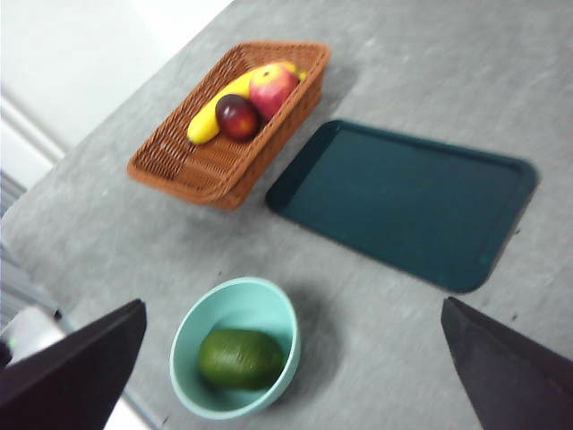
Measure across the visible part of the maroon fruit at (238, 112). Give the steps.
True span: about 5.7 cm
Edge pixels: (228, 137), (245, 98)
Span in the image = sqrt((245 - 228)^2 + (137 - 98)^2) = 43 px
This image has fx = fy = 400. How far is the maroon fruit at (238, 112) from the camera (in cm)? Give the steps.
Depth = focal length * true span / span in the image = 400 * 5.7 / 43 = 53.0 cm
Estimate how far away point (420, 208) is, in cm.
42.2
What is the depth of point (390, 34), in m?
0.626
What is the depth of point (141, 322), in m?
0.120
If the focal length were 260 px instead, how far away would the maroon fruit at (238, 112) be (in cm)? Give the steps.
Depth = focal length * true span / span in the image = 260 * 5.7 / 43 = 34.5 cm
